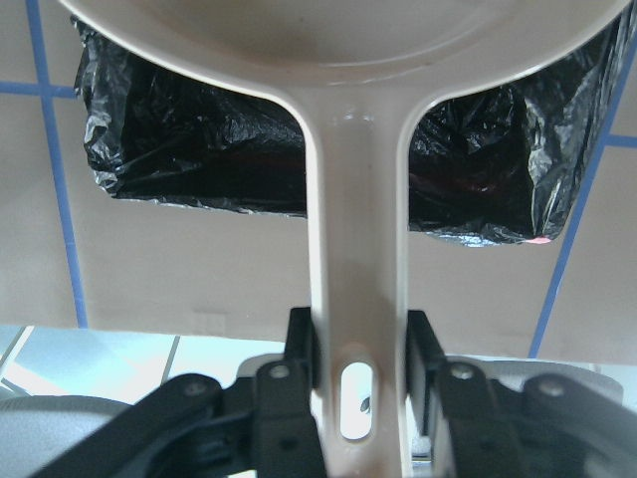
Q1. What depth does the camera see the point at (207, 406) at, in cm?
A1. approx. 9.8 centimetres

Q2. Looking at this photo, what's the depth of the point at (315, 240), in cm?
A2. approx. 13.9 centimetres

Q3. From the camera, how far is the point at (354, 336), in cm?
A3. approx. 13.9 centimetres

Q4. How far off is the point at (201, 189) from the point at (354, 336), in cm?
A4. approx. 23.2 centimetres

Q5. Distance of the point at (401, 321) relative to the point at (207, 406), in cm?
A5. approx. 6.4 centimetres

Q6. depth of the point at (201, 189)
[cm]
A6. approx. 33.9 centimetres

